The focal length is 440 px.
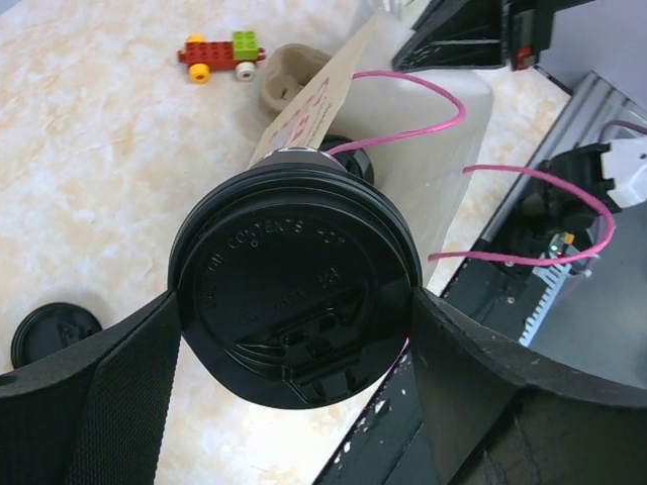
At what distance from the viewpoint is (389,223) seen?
0.457 feet

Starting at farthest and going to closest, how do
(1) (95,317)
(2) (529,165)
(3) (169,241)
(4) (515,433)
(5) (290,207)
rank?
1. (2) (529,165)
2. (3) (169,241)
3. (1) (95,317)
4. (5) (290,207)
5. (4) (515,433)

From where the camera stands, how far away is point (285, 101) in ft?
1.924

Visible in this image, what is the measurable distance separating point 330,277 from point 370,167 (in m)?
0.283

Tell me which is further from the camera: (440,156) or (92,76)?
(92,76)

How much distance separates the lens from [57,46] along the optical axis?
57.2cm

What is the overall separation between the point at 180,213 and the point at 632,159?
0.520 m

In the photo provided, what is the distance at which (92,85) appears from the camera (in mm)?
567

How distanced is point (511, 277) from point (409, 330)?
1.736 feet

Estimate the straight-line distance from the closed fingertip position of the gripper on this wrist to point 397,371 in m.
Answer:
0.439

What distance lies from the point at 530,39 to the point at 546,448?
11.33 inches

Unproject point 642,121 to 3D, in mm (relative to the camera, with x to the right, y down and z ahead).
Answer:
(536, -204, 763)

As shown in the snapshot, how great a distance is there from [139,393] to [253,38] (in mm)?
582

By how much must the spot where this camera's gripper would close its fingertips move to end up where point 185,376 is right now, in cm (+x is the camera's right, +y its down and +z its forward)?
(-15.1, 13.6, 34.7)

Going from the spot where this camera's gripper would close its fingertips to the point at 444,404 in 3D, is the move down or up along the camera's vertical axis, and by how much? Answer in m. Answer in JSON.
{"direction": "down", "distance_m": 0.021}

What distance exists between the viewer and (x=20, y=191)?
0.509m

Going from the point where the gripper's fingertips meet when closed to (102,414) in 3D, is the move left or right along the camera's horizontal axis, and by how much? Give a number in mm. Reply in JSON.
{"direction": "left", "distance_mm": 33}

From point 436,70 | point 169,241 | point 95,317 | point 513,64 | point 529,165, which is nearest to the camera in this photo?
point 513,64

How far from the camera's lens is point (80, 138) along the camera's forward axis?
544mm

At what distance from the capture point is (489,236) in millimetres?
633

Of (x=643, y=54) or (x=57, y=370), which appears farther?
(x=643, y=54)

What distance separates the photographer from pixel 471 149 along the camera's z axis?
14.18 inches

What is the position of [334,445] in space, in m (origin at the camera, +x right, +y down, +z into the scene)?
(0.012, 0.237, 0.511)

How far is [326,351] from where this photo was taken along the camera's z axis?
0.480ft

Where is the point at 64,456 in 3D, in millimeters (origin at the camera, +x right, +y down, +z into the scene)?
(-41, 34, 67)

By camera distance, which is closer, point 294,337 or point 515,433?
point 515,433

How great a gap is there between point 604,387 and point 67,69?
682mm
